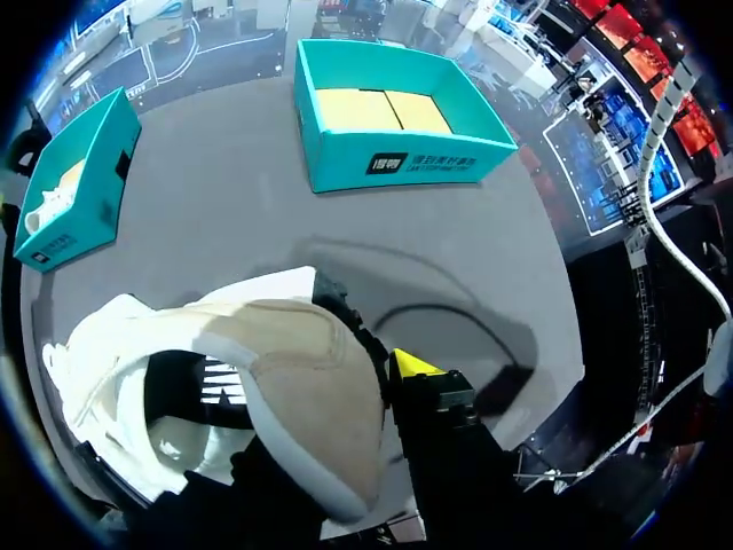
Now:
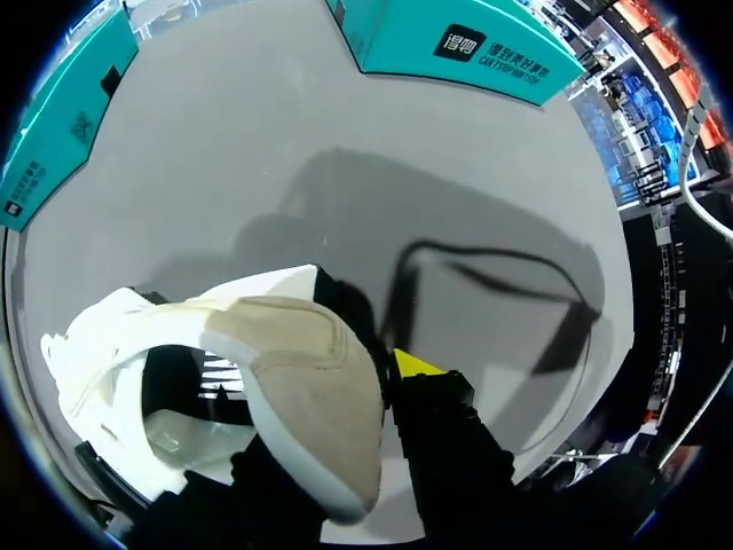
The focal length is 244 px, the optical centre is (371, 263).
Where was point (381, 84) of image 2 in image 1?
[329, 202]
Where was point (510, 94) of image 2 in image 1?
[445, 181]
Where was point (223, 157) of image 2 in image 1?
[226, 267]
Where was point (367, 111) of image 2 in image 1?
[316, 231]
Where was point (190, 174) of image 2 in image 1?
[205, 277]
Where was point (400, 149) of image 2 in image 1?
[337, 261]
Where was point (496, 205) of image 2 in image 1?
[408, 293]
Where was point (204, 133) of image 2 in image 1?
[210, 245]
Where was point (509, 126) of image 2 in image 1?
[435, 218]
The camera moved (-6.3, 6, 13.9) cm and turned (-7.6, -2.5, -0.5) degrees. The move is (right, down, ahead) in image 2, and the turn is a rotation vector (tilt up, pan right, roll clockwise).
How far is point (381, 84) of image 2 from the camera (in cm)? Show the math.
Match in image 1: (329, 202)
Lens distortion: too large to triangulate
Depth by eye ≈ 22.8 cm
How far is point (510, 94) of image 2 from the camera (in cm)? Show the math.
Match in image 1: (445, 181)
Lens distortion: too large to triangulate
Depth by eye ≈ 28.3 cm
